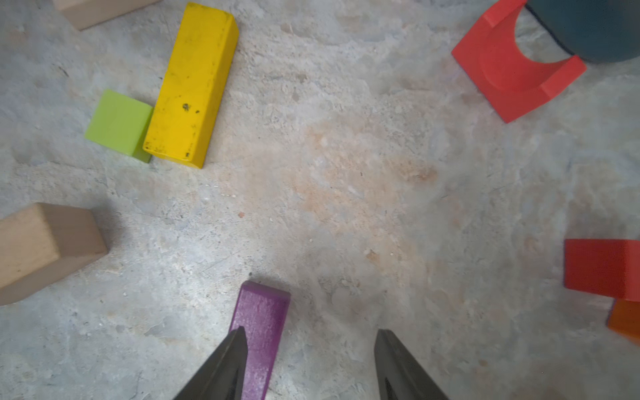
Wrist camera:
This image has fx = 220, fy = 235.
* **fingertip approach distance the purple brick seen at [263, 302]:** 1.1 inches
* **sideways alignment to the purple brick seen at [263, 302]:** Left by 1.1 inches
